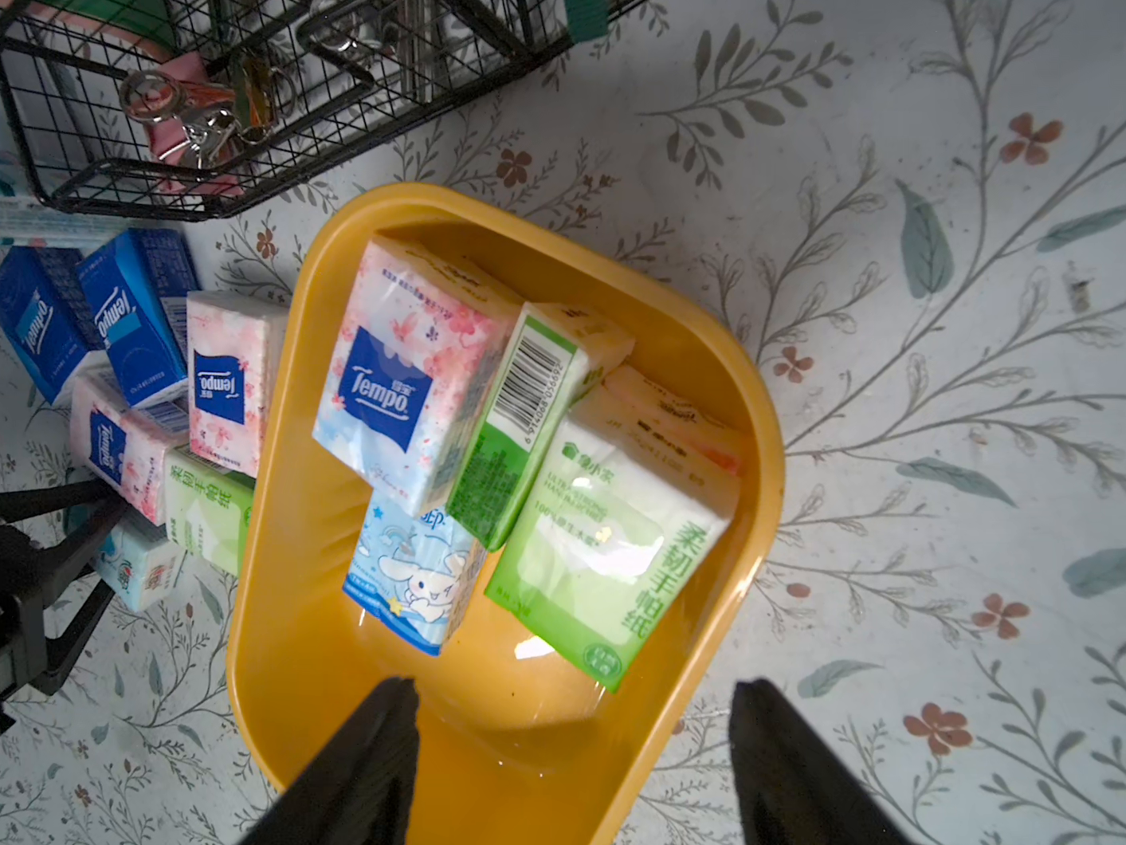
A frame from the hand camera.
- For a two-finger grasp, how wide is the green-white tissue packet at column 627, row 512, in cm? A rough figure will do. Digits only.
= 5
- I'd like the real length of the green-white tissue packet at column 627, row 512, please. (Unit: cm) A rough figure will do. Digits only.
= 7
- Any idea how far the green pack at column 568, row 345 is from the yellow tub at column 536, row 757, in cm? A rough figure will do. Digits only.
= 20
